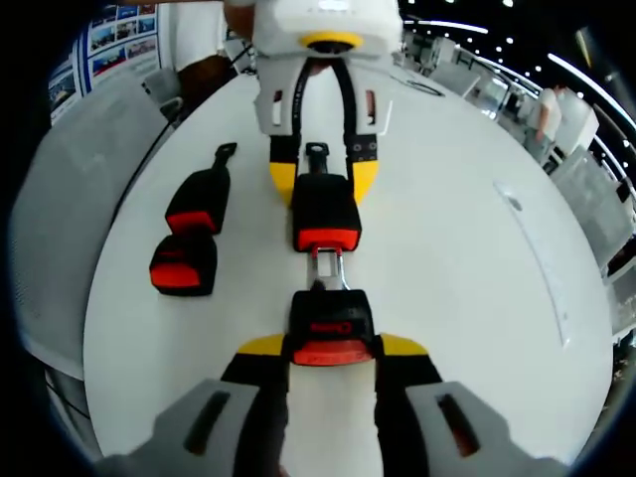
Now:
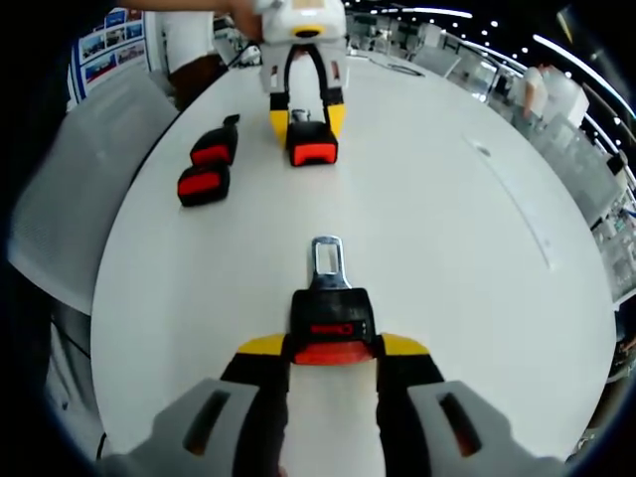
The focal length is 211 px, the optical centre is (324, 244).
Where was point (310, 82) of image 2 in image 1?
[323, 102]
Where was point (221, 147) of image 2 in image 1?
[202, 213]
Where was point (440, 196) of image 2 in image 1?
[474, 286]
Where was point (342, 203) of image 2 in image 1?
hidden
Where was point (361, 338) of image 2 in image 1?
on the gripper
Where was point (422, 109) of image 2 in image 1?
[450, 144]
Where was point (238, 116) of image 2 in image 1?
[234, 146]
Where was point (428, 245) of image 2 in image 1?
[453, 361]
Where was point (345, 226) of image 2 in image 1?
hidden
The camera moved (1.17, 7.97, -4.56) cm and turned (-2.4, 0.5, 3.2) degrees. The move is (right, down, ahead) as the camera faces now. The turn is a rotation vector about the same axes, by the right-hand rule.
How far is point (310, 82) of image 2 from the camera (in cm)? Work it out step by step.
Match in image 1: (323, 102)
Lens distortion: too large to triangulate
Depth by eye ≈ 40.2 cm
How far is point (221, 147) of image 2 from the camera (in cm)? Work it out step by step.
Match in image 1: (202, 213)
Lens distortion: too large to triangulate
Depth by eye ≈ 19.0 cm
